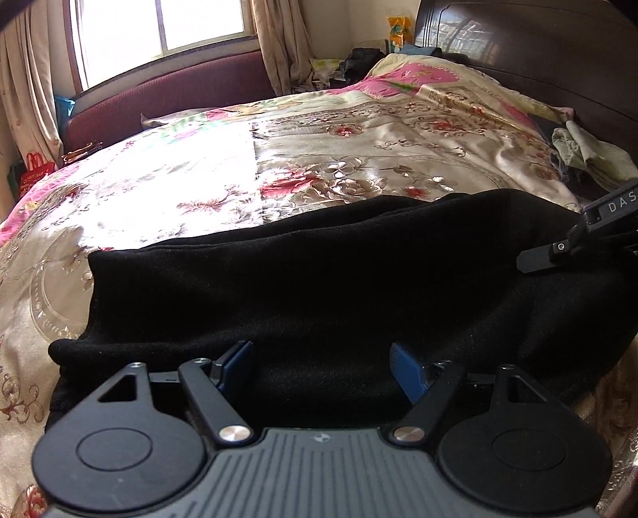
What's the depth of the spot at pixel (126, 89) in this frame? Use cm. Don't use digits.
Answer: one hundred forty-six centimetres
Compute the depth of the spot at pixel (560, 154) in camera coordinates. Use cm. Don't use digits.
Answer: thirty-eight centimetres
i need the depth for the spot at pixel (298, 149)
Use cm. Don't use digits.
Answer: fifty-two centimetres
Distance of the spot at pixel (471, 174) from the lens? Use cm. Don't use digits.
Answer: thirty-nine centimetres
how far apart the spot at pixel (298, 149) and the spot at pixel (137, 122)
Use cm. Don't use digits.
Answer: one hundred seventy-eight centimetres
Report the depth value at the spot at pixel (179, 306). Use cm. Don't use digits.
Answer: sixteen centimetres
